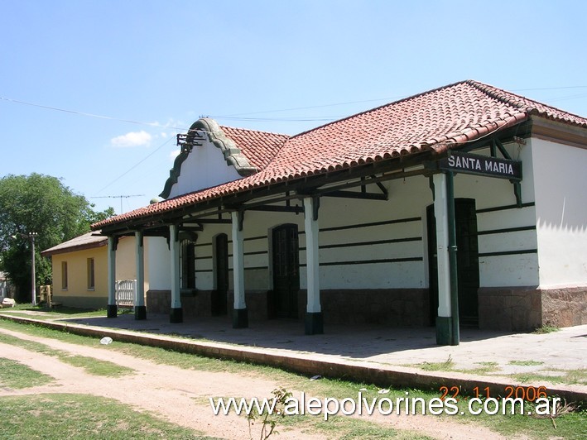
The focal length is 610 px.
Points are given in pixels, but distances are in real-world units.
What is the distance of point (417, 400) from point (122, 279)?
825 inches

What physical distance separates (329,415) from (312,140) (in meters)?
11.3

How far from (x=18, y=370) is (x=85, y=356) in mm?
1830

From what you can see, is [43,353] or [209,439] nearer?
[209,439]

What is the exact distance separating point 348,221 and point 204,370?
18.7 feet

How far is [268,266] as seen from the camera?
53.7 feet

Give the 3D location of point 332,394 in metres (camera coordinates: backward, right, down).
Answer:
(-6.83, 0.43, 1.95)

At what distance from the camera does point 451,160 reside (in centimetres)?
894

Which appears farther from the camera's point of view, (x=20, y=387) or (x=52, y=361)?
(x=52, y=361)

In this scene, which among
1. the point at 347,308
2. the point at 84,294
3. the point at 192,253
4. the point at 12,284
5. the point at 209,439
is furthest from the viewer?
the point at 12,284

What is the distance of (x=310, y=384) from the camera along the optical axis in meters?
7.51

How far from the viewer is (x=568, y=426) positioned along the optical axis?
4.91 meters

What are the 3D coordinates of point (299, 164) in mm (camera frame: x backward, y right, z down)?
(-13516, 128, -1235)

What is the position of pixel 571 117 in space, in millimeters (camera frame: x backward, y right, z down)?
(-11731, 5338, -1978)

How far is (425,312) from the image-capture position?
39.4 ft

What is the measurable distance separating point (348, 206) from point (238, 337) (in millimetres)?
3949

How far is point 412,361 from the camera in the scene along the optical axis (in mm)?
7741

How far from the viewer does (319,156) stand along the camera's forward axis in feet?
44.0

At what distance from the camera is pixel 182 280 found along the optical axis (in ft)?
66.0

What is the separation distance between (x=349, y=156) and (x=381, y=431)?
619cm

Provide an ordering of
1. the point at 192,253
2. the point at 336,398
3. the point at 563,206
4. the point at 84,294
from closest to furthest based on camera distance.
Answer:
the point at 336,398 < the point at 563,206 < the point at 192,253 < the point at 84,294

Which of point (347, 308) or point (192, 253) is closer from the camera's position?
point (347, 308)

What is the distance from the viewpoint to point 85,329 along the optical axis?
51.0 feet
